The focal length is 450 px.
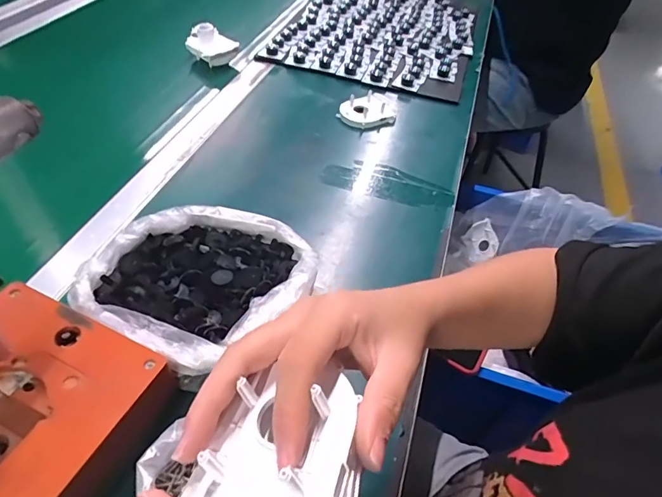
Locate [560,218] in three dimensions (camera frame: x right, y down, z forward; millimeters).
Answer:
(410, -54, 808)

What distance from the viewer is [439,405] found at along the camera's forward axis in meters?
0.667

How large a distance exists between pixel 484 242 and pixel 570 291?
0.546 meters

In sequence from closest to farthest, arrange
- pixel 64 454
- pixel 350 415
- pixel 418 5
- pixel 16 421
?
pixel 350 415 < pixel 64 454 < pixel 16 421 < pixel 418 5

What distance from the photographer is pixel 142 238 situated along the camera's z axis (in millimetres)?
409

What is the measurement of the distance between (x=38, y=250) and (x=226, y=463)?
1032 millimetres

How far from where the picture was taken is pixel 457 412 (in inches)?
26.28

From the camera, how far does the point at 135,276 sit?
399 mm

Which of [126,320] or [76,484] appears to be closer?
[76,484]

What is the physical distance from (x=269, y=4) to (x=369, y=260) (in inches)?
37.79

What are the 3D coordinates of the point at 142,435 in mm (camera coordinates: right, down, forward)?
(-141, 140, 338)

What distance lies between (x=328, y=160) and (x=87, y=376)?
0.404 m

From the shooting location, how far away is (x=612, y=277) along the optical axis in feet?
1.023

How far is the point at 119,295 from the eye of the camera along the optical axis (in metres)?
0.387

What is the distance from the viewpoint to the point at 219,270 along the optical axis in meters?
0.419

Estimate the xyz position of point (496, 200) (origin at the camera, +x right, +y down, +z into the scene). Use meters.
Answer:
(0.307, -0.089, 0.838)

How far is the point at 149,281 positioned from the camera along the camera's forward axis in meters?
0.403

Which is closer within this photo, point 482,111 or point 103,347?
point 103,347

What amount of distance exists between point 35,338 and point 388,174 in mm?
432

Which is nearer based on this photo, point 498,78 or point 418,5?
point 418,5

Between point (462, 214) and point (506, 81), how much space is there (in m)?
0.417

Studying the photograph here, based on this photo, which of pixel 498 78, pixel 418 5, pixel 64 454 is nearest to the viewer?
pixel 64 454

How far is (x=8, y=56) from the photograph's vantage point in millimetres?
1134
